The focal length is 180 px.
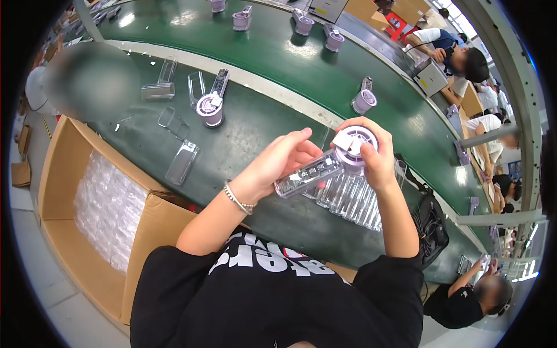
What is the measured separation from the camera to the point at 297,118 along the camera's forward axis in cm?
41.9

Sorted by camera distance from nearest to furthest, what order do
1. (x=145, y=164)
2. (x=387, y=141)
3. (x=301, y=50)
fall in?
1. (x=387, y=141)
2. (x=145, y=164)
3. (x=301, y=50)

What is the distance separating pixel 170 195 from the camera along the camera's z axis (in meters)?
0.357

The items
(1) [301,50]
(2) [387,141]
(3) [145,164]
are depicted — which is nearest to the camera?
(2) [387,141]

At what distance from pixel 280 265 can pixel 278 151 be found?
16.6cm

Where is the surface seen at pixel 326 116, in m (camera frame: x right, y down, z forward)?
(0.116, -0.150, 0.437)

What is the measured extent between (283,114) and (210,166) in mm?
210

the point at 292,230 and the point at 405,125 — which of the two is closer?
the point at 292,230

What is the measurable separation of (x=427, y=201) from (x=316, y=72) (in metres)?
0.563

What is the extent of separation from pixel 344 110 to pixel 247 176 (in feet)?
1.194

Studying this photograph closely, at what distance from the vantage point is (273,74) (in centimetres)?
43.8

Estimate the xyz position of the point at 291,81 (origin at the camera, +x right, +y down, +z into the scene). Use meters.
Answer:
(0.027, -0.255, 0.443)

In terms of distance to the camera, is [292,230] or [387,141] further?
[292,230]

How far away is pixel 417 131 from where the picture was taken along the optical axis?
516 millimetres

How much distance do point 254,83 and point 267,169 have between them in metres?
0.298

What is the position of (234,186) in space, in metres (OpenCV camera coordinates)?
(-0.064, 0.017, 0.235)

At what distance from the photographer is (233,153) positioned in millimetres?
384

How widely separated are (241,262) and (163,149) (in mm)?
325

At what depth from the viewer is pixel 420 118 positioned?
53.6 cm

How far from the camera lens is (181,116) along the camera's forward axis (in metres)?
0.365

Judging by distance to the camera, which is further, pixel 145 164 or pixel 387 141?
pixel 145 164

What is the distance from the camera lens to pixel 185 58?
15.89 inches

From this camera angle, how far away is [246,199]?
243 millimetres
